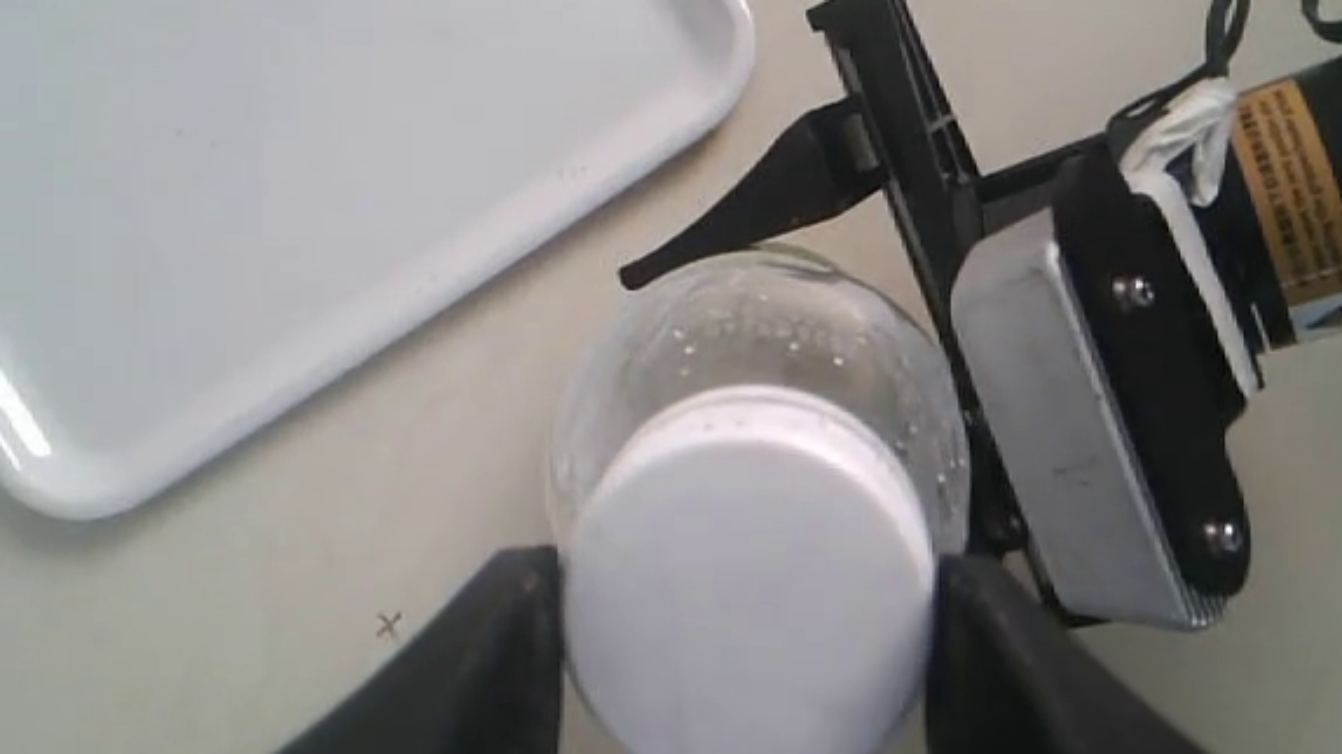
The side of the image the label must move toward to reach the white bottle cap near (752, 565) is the left.
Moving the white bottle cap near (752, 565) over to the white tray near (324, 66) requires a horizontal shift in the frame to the left.
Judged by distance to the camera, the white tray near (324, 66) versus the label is farther.
